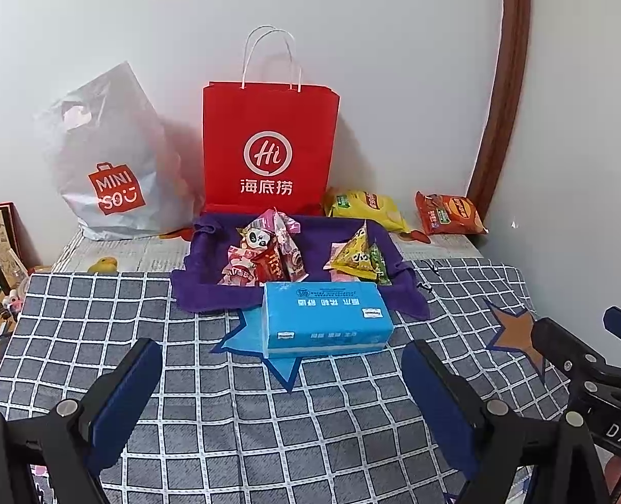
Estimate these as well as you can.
Looking through the camera, the surface at (283, 84) is about 54.2 cm away.
Looking through the camera, the surface at (155, 229) is about 53.0 cm away.
The surface at (67, 235) is at a depth of 63.2 cm.
As for the surface at (123, 193) and the surface at (227, 228), the farther away is the surface at (227, 228).
The camera is separated from the surface at (377, 25) by 51.7 cm.
The camera is separated from the surface at (264, 152) by 52.1 cm.
